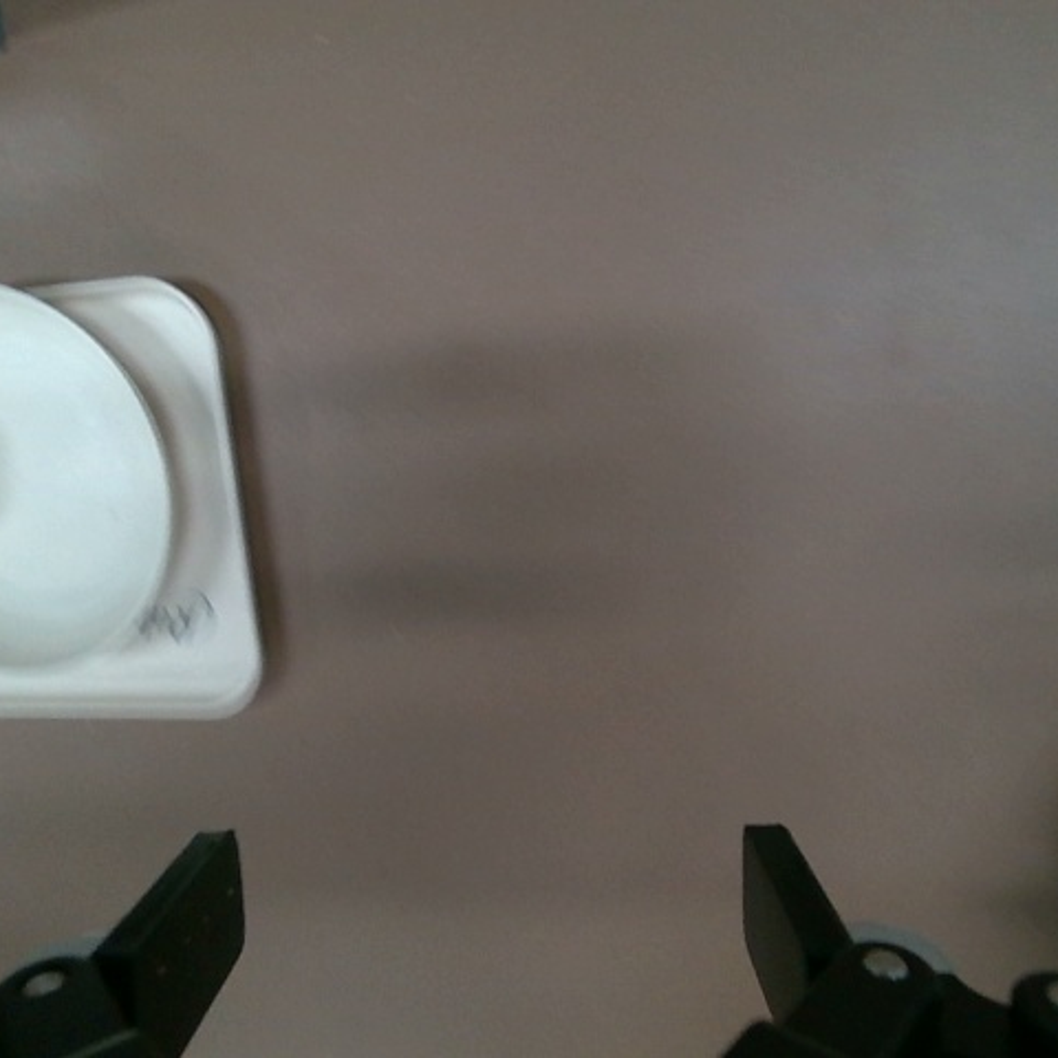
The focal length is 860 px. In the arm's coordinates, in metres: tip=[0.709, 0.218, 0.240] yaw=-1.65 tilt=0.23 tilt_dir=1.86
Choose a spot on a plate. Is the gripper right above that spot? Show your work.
Plate: pixel (38, 571)
Going straight down, the gripper lands at: (631, 560)
Gap right in the image ≈ -0.321 m
Gap up in the image ≈ -0.017 m
Image right, in the arm's axes = (cos(yaw), sin(yaw)) = (cos(-1.65), sin(-1.65)) = (-0.079, -0.997)
Image up, in the arm's axes = (-sin(yaw), cos(yaw)) = (0.997, -0.079)
Move = gap right × image right + gap up × image up = -0.321 × (-0.079, -0.997) + (-0.017) × (0.997, -0.079) = (0.008, 0.321) m
Target = tip + move = (0.709, 0.218) + (0.008, 0.321) = (0.717, 0.539) m
Distance to move = √(0.008² + 0.321²) = 0.321 m
Lined up (within 0.02 m)? 0.321 ≥ 0.02, so no
